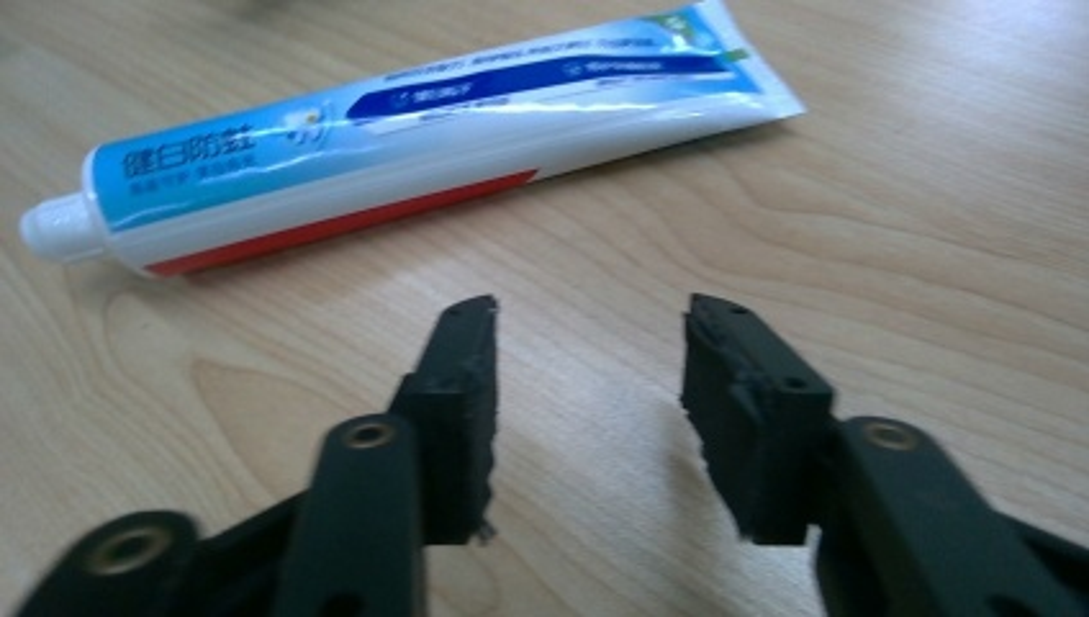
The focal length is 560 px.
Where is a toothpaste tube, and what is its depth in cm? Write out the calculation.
Location: (214, 191)
Edge pixels: (388, 74), (421, 209)
Size in the image = √((421 − 388)² + (209 − 74)²) = 139 px
True size ≈ 3.7 cm
Depth = focal length × true size ÷ size in the image = 560 × 3.7 ÷ 139 = 14.9 cm
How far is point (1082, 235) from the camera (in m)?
0.138
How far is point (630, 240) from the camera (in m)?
0.153
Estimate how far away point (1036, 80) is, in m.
0.163
